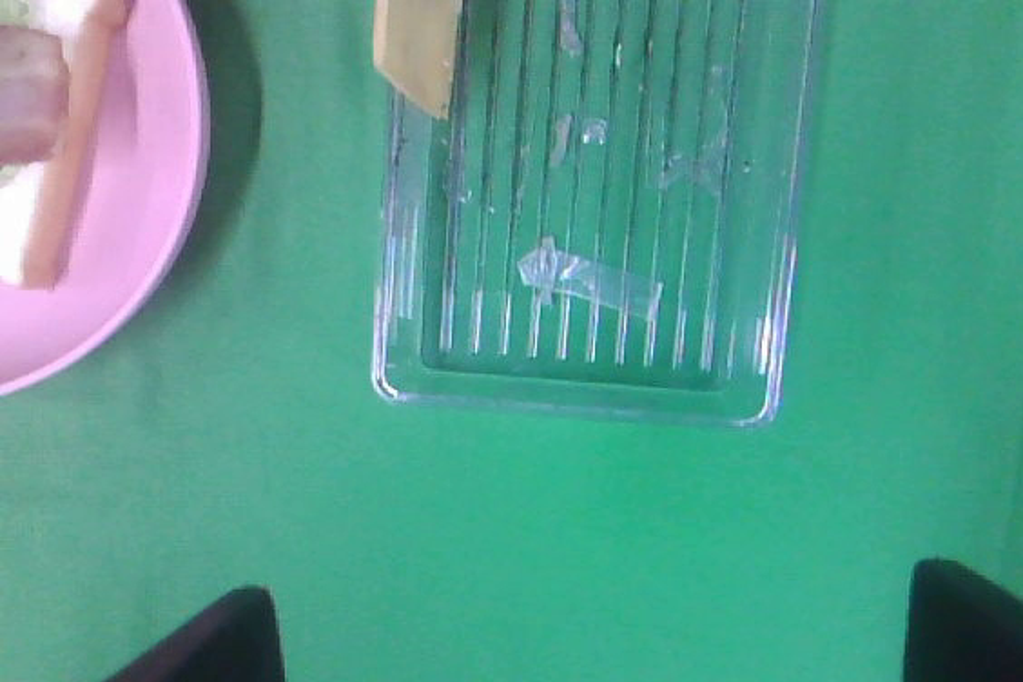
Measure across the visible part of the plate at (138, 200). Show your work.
Real size: about 12.7 cm
Opposite edges: (33, 384), (197, 44)
Apparent size = sqrt((197 - 33)^2 + (384 - 44)^2) = 377 px
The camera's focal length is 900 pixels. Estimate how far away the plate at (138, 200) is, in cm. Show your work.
Depth = focal length * real size / apparent size = 900 * 12.7 / 377 = 30.3 cm
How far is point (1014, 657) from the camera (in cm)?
9.4
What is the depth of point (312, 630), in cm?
35.7
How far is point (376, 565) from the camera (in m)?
0.354
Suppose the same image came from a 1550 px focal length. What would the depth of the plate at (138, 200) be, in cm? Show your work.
Depth = focal length * real size / apparent size = 1550 * 12.7 / 377 = 52.2 cm
